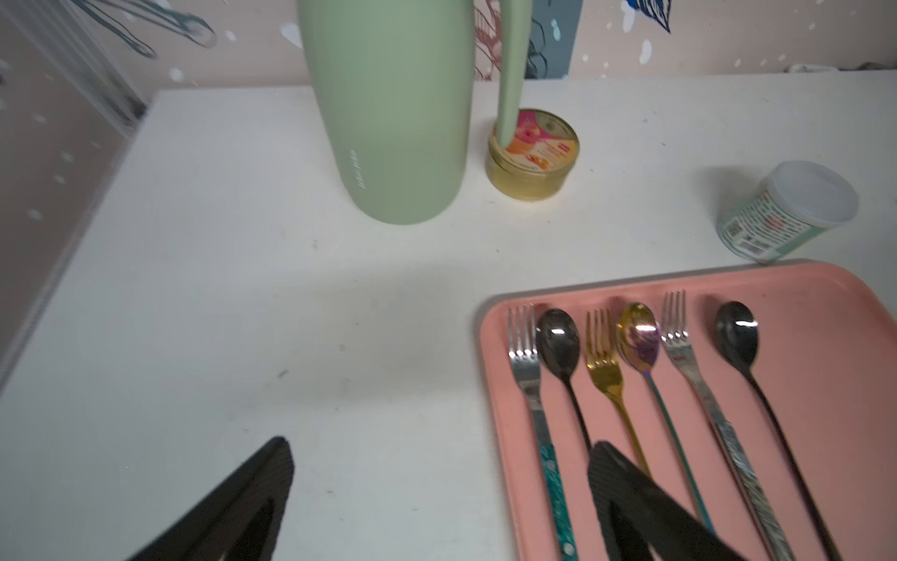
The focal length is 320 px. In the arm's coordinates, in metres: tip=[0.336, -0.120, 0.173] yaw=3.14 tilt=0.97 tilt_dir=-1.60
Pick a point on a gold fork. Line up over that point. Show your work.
Gold fork: pixel (602, 365)
Where the gripper would land: (433, 454)
Gap right in the picture ≈ 0.143 m
Gap up in the picture ≈ 0.062 m
Picture right, in the arm's axes = (cos(yaw), sin(yaw)) = (cos(3.14), sin(3.14)) = (-1.000, 0.002)
Picture up, in the arm's axes = (-sin(yaw), cos(yaw)) = (-0.002, -1.000)
Move = gap right · picture right + gap up · picture up = 0.143 · (-1.000, 0.002) + 0.062 · (-0.002, -1.000) = (-0.143, -0.062) m
Target = tip + move = (0.336, -0.120) + (-0.143, -0.062) = (0.193, -0.182) m
Distance to move = √((-0.143)² + (-0.062)²) = 0.156 m
Lined up already (within 0.02 m)? 0.156 ≥ 0.02, so no
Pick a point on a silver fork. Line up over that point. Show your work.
Silver fork: pixel (674, 330)
Where the gripper would land: (433, 454)
Gap right in the picture ≈ 0.219 m
Gap up in the picture ≈ 0.092 m
Picture right, in the arm's axes = (cos(yaw), sin(yaw)) = (cos(3.14), sin(3.14)) = (-1.000, 0.002)
Picture up, in the arm's axes = (-sin(yaw), cos(yaw)) = (-0.002, -1.000)
Move = gap right · picture right + gap up · picture up = 0.219 · (-1.000, 0.002) + 0.092 · (-0.002, -1.000) = (-0.219, -0.092) m
Target = tip + move = (0.336, -0.120) + (-0.219, -0.092) = (0.117, -0.212) m
Distance to move = √((-0.219)² + (-0.092)²) = 0.238 m
Lined up already (within 0.02 m)? 0.238 ≥ 0.02, so no
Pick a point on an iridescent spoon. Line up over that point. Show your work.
Iridescent spoon: pixel (640, 335)
Where the gripper would land: (433, 454)
Gap right in the picture ≈ 0.174 m
Gap up in the picture ≈ 0.082 m
Picture right, in the arm's axes = (cos(yaw), sin(yaw)) = (cos(3.14), sin(3.14)) = (-1.000, 0.002)
Picture up, in the arm's axes = (-sin(yaw), cos(yaw)) = (-0.002, -1.000)
Move = gap right · picture right + gap up · picture up = 0.174 · (-1.000, 0.002) + 0.082 · (-0.002, -1.000) = (-0.174, -0.082) m
Target = tip + move = (0.336, -0.120) + (-0.174, -0.082) = (0.162, -0.202) m
Distance to move = √((-0.174)² + (-0.082)²) = 0.192 m
Lined up already (within 0.02 m)? 0.192 ≥ 0.02, so no
